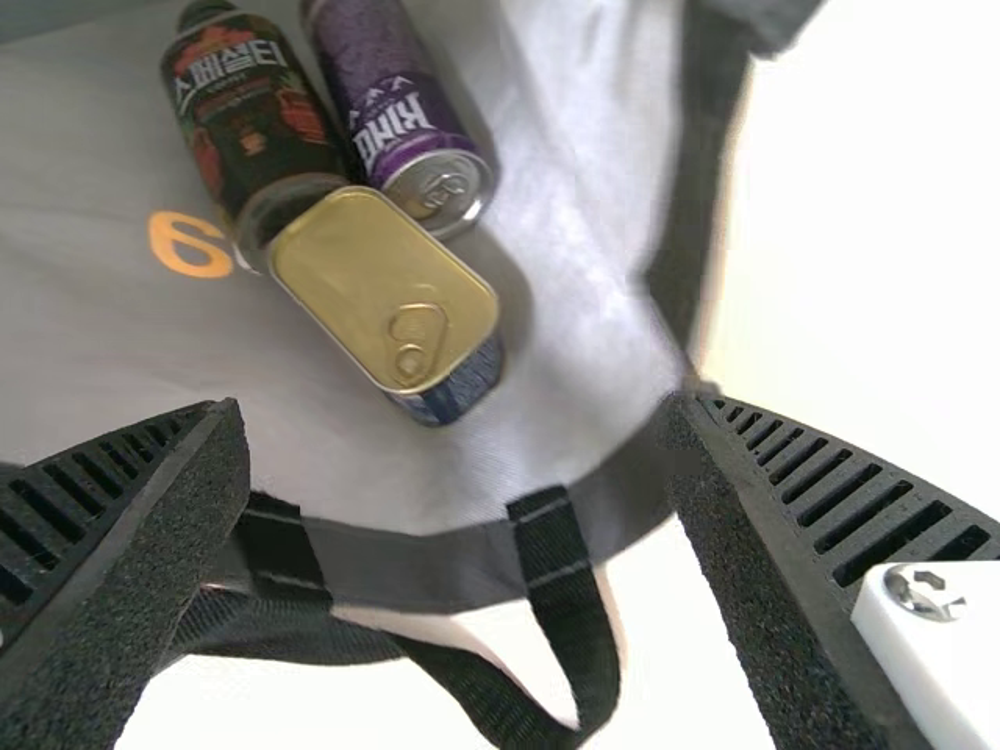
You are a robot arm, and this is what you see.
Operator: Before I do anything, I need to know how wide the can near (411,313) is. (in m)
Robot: Roughly 0.054 meters.
